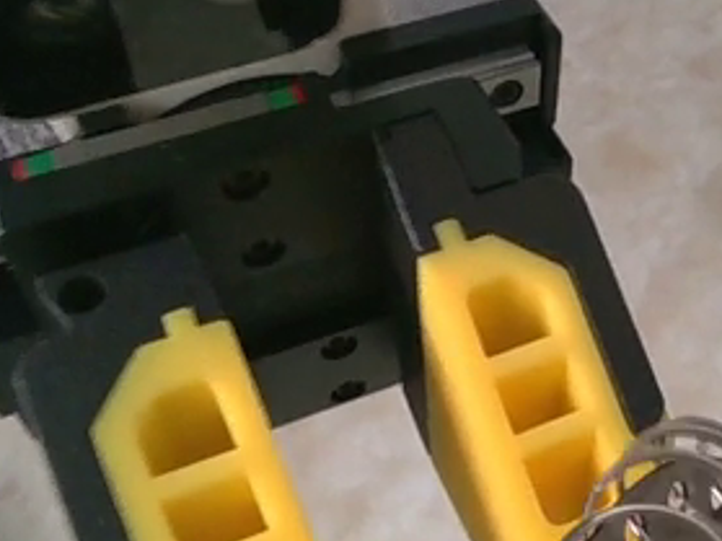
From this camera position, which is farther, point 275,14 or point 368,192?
point 368,192

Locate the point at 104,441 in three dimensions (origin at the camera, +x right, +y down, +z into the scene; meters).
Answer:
(-0.031, 0.021, 0.130)

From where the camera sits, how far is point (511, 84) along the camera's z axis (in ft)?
0.56

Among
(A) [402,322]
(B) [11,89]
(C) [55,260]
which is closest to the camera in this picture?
(B) [11,89]

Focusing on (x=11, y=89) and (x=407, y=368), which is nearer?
(x=11, y=89)

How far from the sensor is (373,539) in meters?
0.48

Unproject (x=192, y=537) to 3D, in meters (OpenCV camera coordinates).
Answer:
(-0.021, 0.033, 0.131)

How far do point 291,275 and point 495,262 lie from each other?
1.55 inches

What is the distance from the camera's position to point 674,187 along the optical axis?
55.8 centimetres

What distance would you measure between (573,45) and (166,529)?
0.62m

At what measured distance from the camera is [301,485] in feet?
1.73

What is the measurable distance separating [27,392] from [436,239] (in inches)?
2.20

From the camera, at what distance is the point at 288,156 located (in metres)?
0.15

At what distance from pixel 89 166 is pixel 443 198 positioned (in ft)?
0.16

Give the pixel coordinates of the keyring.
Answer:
(694, 511)

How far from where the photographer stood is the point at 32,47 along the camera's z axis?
0.12m

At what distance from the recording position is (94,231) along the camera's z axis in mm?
149

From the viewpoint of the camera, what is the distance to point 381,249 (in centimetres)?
16.8
